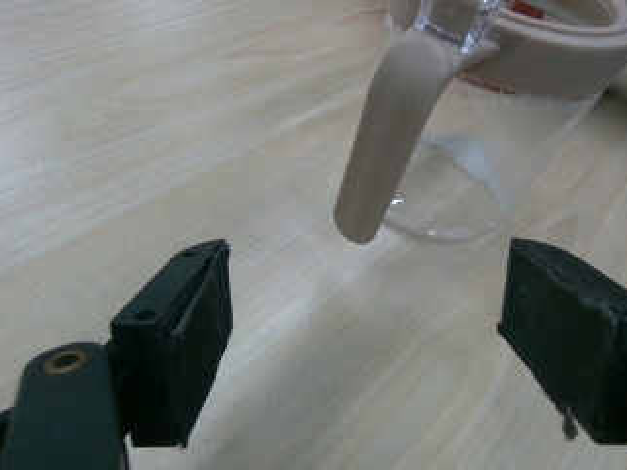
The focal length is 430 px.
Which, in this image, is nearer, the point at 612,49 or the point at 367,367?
the point at 612,49

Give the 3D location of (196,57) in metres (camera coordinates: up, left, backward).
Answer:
(0.100, 0.066, -0.244)

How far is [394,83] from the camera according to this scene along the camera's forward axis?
0.346ft

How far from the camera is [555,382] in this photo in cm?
7.9

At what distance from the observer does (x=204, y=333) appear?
8.4 cm

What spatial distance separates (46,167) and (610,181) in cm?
27.6

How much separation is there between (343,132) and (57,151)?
0.429ft

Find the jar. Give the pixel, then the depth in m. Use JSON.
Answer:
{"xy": [498, 147], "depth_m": 0.141}

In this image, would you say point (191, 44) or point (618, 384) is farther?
point (191, 44)

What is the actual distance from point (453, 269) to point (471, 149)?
5.4cm

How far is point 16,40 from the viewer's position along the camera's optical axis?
0.23 meters

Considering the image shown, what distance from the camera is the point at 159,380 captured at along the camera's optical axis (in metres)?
0.07

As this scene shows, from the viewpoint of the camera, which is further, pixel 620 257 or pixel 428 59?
pixel 620 257

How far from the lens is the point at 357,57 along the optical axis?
0.875ft

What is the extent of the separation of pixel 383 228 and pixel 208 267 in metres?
0.11

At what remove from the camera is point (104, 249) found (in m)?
0.16

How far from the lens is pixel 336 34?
28.2cm

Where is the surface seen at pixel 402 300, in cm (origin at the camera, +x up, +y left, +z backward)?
(-2.5, -3.4, -16.2)
